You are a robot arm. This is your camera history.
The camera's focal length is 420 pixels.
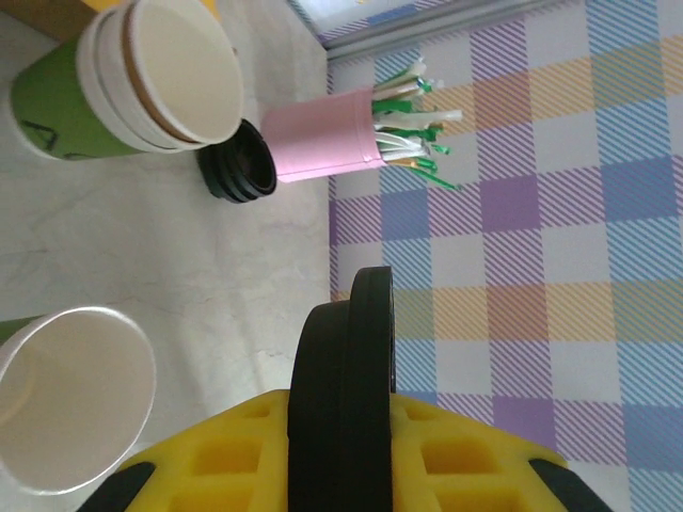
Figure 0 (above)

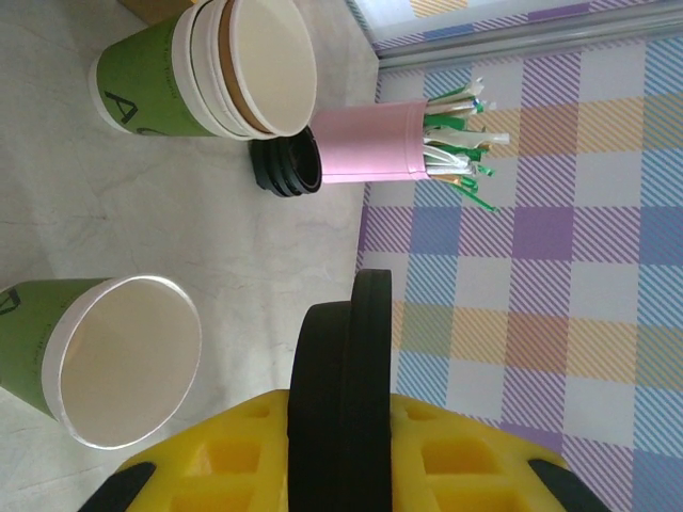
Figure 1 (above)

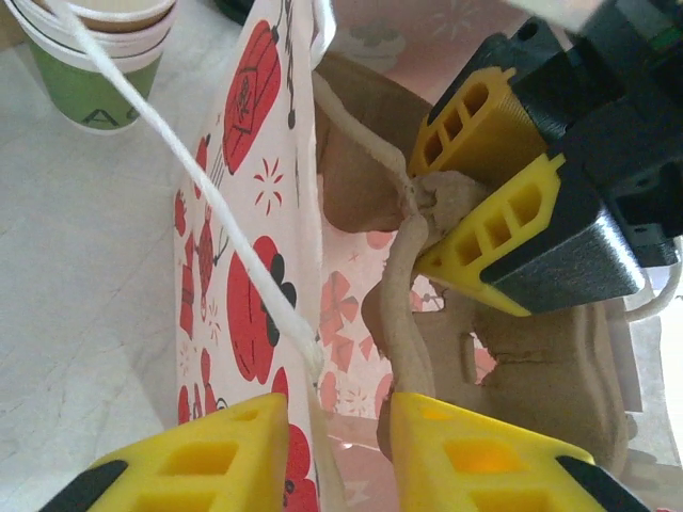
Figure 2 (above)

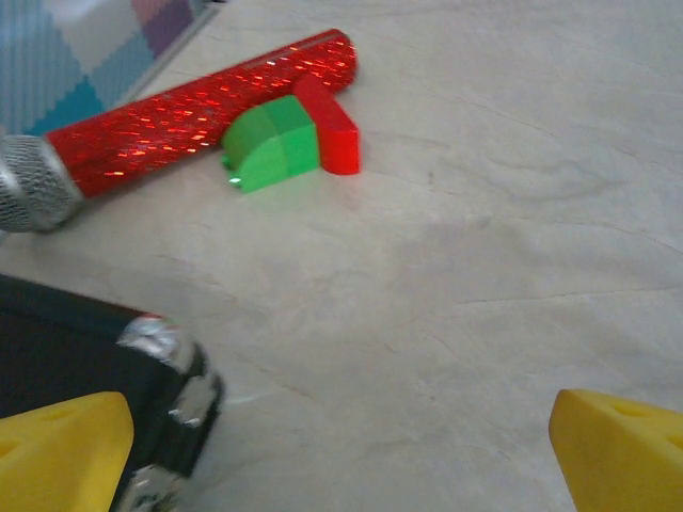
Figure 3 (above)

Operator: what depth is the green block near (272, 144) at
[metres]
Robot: It's about 0.225 metres away.
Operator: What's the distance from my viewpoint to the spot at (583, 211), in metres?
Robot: Looks like 0.221 metres.
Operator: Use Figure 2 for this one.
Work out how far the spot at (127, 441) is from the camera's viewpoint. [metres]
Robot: I'd estimate 0.285 metres.
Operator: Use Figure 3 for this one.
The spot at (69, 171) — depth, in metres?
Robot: I'd say 0.214 metres.
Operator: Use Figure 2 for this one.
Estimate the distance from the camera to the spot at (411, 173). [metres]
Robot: I'd say 0.163 metres.
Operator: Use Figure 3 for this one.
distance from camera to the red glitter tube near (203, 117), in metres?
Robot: 0.237 metres or so.
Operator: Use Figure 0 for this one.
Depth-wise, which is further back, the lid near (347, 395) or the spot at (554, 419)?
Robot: The spot at (554, 419), by depth.
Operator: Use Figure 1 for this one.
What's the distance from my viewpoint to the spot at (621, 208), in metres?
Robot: 0.640 metres from the camera.
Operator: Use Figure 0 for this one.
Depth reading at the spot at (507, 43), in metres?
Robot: It's 0.705 metres away.
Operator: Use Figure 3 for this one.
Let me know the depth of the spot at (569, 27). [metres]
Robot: Roughly 0.332 metres.
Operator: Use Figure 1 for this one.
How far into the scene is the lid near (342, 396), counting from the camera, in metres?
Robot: Roughly 0.078 metres from the viewpoint.
